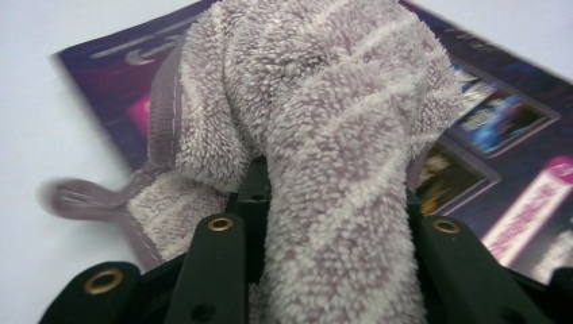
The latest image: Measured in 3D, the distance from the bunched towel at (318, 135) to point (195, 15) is 15 centimeters.
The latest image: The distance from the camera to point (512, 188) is 11 centimeters.
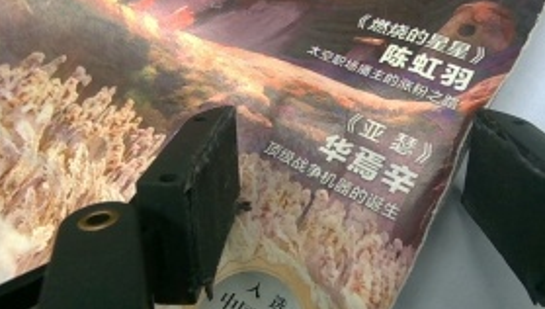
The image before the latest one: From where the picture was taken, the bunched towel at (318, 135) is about 7 centimeters away.
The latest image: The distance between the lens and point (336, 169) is 9 centimeters.
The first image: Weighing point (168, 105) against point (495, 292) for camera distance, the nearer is point (495, 292).
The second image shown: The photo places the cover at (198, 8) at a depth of 12 centimeters.
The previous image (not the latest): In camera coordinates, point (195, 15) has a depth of 18 centimeters.
